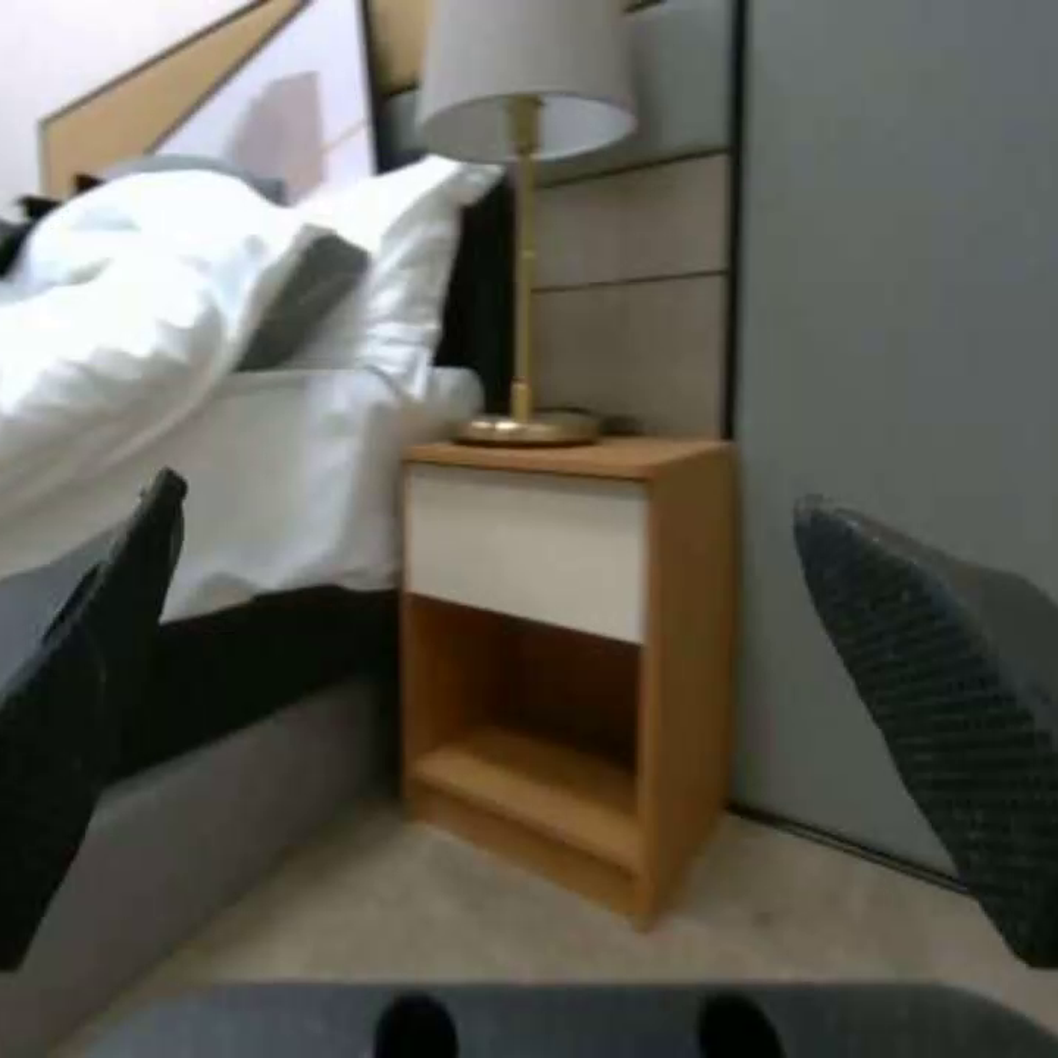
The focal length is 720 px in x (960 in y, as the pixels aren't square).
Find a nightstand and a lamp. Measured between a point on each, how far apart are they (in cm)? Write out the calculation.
Nightstand: at (567, 570), depth ≈ 84.9 cm
Lamp: at (528, 83), depth ≈ 84.9 cm
Offset in the image plane ≈ 43.9 cm
Depth offset = 84.9 − 84.9 = 0.0 cm
Total distance = √(offset in the image plane² + depth offset²) = √(43.9² + 0.0²) = 43.9 cm
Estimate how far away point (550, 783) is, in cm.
99.0
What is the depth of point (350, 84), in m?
1.269
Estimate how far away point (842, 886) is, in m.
0.858
